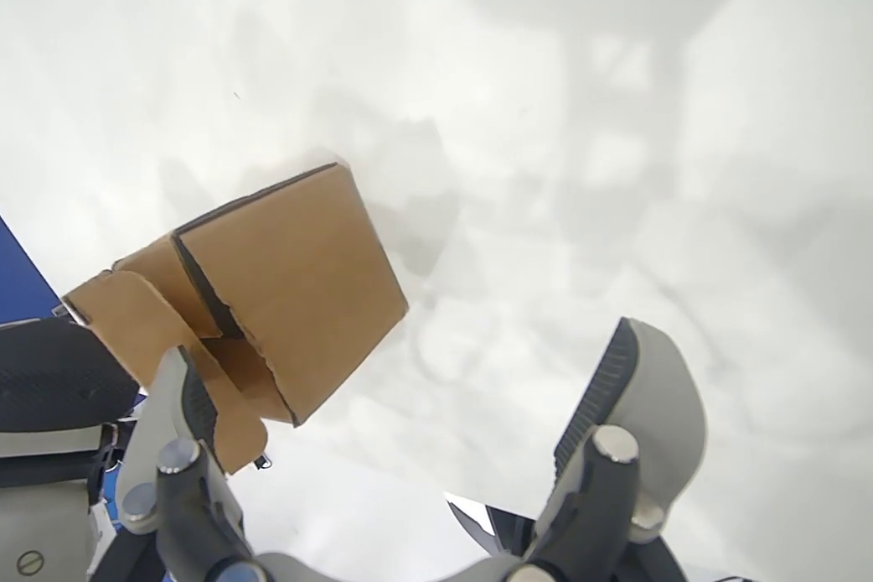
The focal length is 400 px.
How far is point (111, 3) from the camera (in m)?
0.19
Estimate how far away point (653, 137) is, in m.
0.11
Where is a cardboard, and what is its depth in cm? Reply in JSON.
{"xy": [281, 284], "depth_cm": 14.6}
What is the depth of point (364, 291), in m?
0.18
